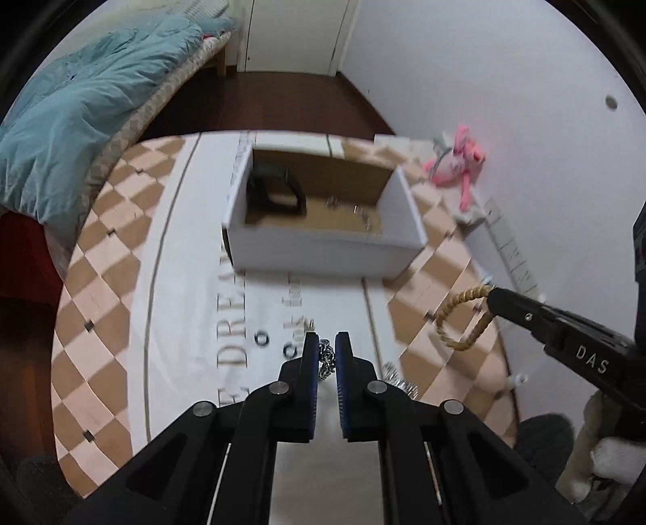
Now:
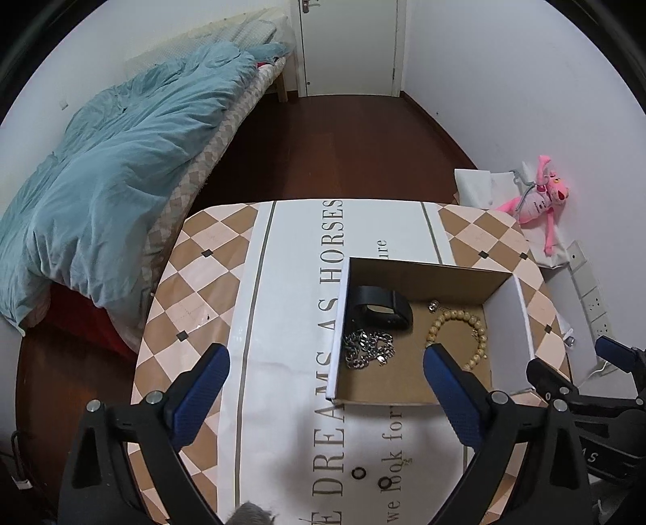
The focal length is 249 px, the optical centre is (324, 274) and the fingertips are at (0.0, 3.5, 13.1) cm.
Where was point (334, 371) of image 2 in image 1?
[230, 204]
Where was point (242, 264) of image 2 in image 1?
[168, 175]
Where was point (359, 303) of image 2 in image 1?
[256, 174]
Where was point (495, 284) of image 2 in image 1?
[382, 180]
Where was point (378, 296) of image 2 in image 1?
[273, 171]
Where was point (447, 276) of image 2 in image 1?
[338, 169]
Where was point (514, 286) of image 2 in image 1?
[398, 177]
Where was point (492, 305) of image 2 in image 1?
[382, 199]
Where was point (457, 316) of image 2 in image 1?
[352, 210]
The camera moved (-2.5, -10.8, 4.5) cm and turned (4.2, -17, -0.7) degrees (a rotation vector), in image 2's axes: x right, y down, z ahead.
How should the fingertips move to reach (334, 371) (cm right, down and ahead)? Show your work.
In image 1: (230, 204)
Lens distortion: small
With the camera's turn undone = (230, 204) rotated by (-4.2, 17, 0.7) degrees = (310, 226)
Disparity in y = 226 − 371 = -145 px
Pixels from centre = 226 − 274 = -48 px
Depth = (focal length × move down − pixels from centre × move ahead) / disparity = (249 × (-10.8) − (-48) × 4.5) / (-145) = (-2689.2 − (-216)) / (-145) = -2473.2 / (-145) = 17.1 cm
Right of the camera ≈ 0.7 cm
Down from the camera ≈ 7.0 cm
From the fingertips = (right, down, depth) − fingertips = (0.7, 7.0, 17.1) − (0.0, 3.5, 13.1) = (0.7, 3.5, 4.0) cm
If I closed now, would that point be between the fingertips? no
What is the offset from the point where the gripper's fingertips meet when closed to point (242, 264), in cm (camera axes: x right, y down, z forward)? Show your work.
In image 1: (168, 175)
Lens distortion: too large to triangulate
Depth ≈ 30.0 cm
Right of the camera ≈ -10.3 cm
Down from the camera ≈ -1.3 cm
From the fingertips = (right, down, depth) − fingertips = (-10.3, -1.3, 30.0) − (0.0, 3.5, 13.1) = (-10.3, -4.8, 16.9) cm
If I closed now, would that point be between the fingertips? no
